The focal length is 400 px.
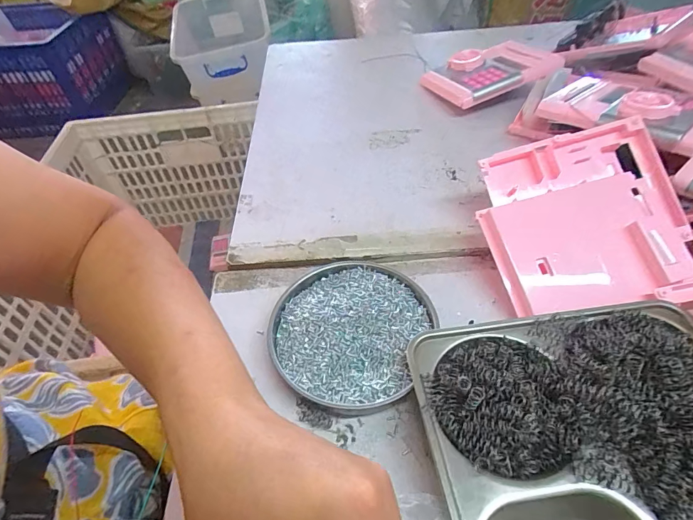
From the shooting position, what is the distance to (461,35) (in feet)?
2.603

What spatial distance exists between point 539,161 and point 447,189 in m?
0.106

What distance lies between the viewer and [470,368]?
28.2 centimetres

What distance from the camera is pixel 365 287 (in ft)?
1.183

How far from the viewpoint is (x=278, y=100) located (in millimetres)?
657

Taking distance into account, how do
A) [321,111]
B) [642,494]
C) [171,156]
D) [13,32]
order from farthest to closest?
[13,32], [171,156], [321,111], [642,494]

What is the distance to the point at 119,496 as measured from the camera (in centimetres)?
30.3

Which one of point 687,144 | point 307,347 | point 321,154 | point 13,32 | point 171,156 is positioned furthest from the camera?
point 13,32

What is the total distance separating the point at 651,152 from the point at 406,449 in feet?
1.197

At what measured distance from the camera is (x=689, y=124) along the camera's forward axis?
419 millimetres

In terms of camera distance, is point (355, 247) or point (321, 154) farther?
point (321, 154)

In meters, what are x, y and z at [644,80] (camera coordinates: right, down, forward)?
(0.403, -0.243, 0.545)

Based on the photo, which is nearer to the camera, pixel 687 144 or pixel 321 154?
pixel 687 144

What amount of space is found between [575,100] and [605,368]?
1.194 ft

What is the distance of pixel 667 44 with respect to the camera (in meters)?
0.529

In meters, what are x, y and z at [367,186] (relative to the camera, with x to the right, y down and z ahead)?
(0.025, -0.089, 0.484)

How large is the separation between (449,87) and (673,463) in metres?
0.519

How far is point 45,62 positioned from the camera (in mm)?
1754

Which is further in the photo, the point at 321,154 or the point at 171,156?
the point at 171,156

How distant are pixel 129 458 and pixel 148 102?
229.2 cm

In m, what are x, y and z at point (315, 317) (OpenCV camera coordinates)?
(-0.026, 0.048, 0.339)

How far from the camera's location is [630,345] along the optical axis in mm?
270

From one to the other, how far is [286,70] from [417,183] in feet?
1.298
